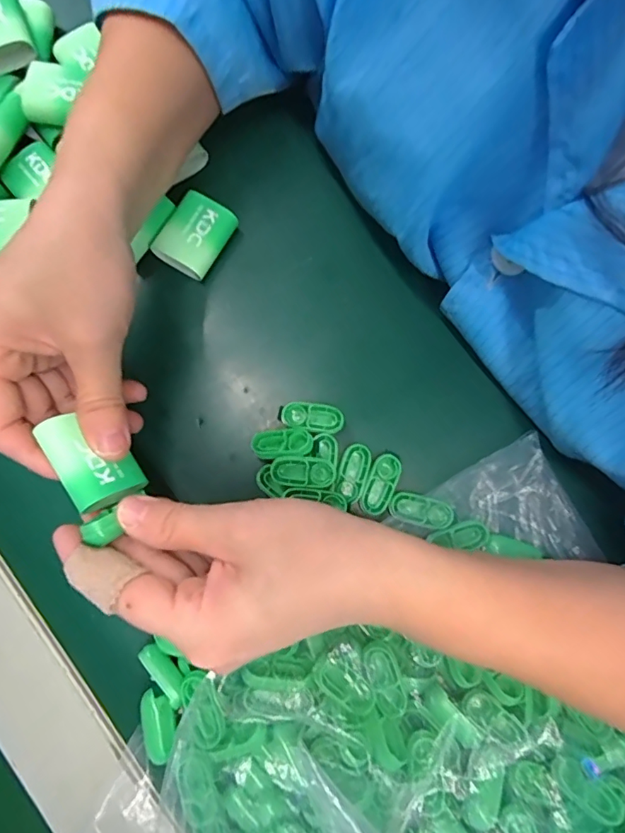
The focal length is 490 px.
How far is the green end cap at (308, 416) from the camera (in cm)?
27.3
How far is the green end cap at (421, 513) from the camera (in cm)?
26.6
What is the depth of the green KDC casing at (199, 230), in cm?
28.9
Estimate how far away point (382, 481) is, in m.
0.27
